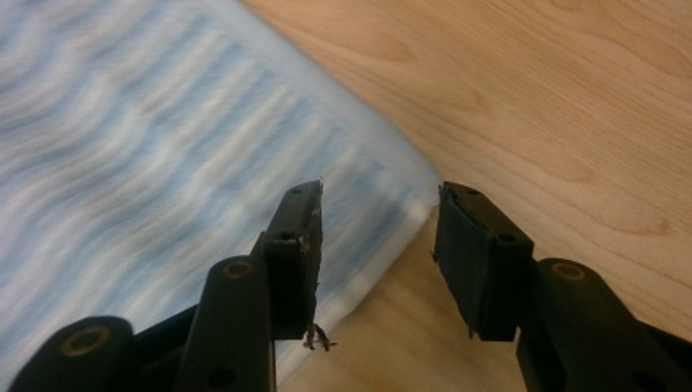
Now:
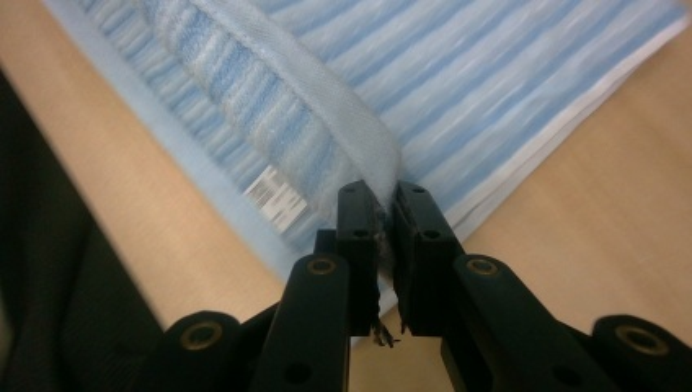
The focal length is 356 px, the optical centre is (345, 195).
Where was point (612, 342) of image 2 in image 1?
on the gripper
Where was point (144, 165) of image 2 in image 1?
out of view
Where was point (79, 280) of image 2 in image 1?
out of view
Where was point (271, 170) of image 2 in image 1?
out of view
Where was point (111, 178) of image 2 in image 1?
out of view
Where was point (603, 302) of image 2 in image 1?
out of view
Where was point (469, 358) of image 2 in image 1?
on the gripper
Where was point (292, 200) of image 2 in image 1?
out of view
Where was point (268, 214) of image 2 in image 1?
out of view
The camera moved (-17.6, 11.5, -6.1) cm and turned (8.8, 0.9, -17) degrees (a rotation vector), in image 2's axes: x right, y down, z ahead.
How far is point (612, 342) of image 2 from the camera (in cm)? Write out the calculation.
Same point in image 1: it moves with the camera, so can't triangulate
Estimated depth ≈ 5.3 cm
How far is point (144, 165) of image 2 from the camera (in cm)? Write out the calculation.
Same point in image 1: out of view, so can't triangulate
Estimated depth ≈ 16.4 cm
